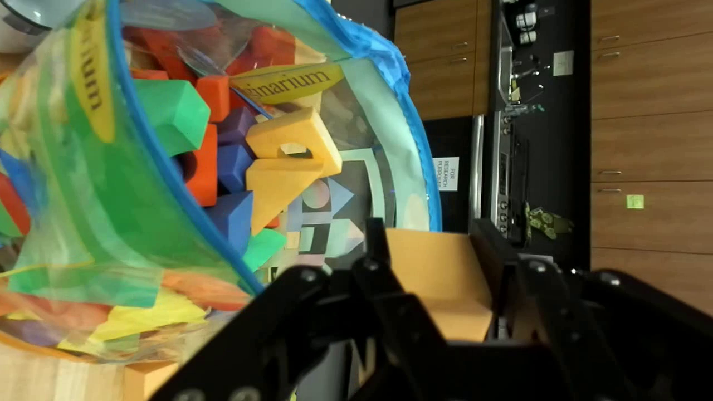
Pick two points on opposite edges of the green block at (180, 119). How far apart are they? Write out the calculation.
Actual span ≈ 5.1 cm
Opposite edges: (163, 80), (194, 150)
Span in the image = sqrt((194 - 163)^2 + (150 - 80)^2) = 77 px
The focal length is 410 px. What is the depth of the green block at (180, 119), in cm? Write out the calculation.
Distance from the camera = focal length * actual span / span in the image = 410 * 5.1 / 77 = 27.2 cm
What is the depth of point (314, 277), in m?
0.12
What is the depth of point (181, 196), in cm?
15.2
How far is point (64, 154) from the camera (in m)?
0.17
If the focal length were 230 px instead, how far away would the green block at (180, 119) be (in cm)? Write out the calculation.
Distance from the camera = focal length * actual span / span in the image = 230 * 5.1 / 77 = 15.2 cm
